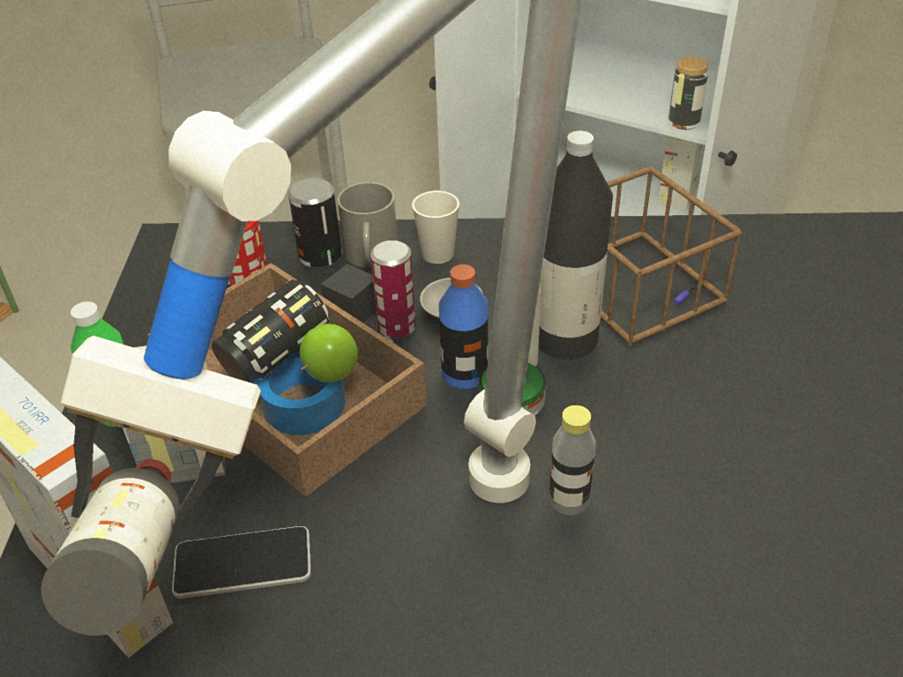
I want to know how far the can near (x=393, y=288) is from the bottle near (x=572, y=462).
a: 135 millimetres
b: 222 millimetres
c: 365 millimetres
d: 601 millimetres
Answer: c
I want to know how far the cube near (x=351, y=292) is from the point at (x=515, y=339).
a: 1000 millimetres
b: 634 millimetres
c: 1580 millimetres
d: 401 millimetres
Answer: d
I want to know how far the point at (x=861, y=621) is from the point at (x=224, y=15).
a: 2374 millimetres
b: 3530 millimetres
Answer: b
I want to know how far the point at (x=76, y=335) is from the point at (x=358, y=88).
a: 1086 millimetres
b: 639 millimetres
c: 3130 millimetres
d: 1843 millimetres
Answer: b
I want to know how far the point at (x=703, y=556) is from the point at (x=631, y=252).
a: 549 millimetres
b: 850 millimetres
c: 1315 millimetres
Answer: a
